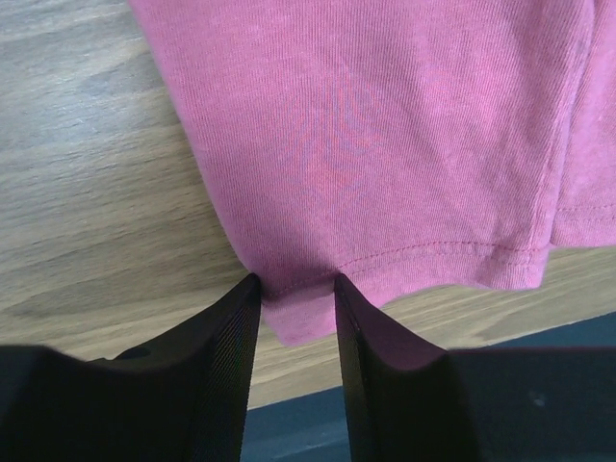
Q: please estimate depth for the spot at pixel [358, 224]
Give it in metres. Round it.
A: Estimated at 0.15m.
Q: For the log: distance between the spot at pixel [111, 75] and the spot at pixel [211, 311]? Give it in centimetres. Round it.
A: ~7cm
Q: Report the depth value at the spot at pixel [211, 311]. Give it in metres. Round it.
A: Its depth is about 0.10m.
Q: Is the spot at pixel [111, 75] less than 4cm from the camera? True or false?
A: false
